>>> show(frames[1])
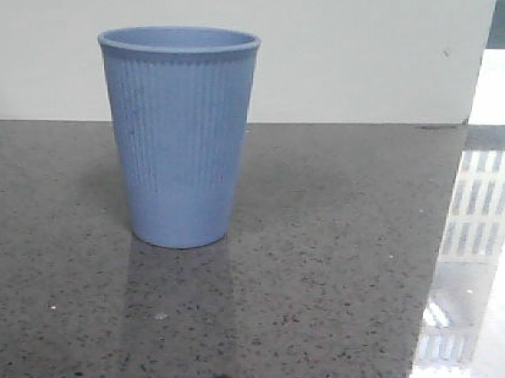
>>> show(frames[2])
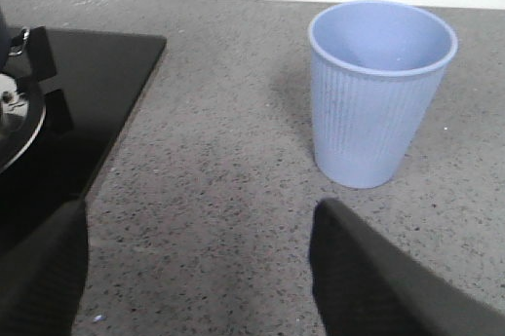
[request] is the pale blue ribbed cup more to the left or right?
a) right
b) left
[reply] a)
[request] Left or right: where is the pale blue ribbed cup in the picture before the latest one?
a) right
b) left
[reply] b)
